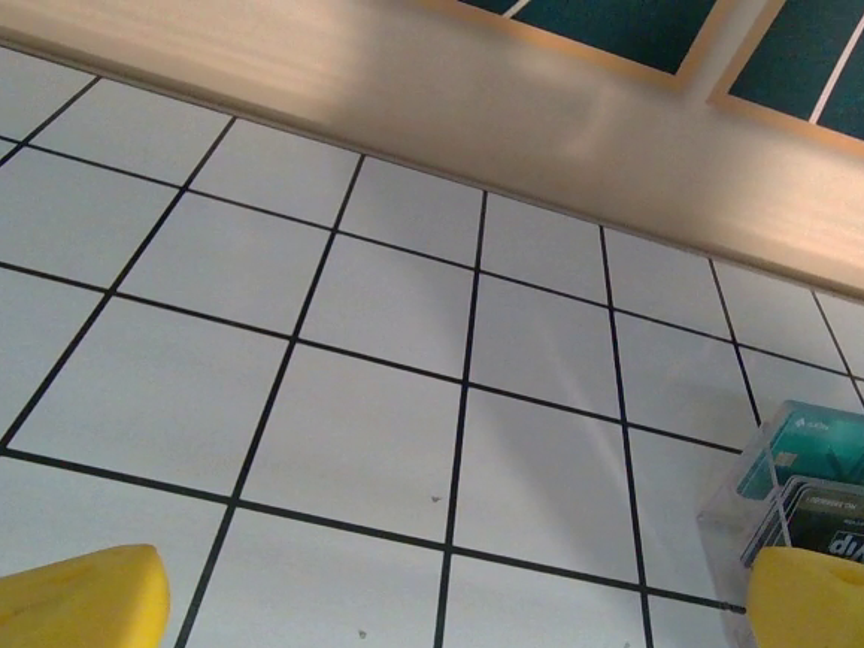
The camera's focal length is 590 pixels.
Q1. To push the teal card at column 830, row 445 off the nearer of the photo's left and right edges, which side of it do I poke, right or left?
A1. left

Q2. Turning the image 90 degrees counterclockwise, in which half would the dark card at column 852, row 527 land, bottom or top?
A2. top

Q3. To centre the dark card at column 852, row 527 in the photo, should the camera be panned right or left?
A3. right

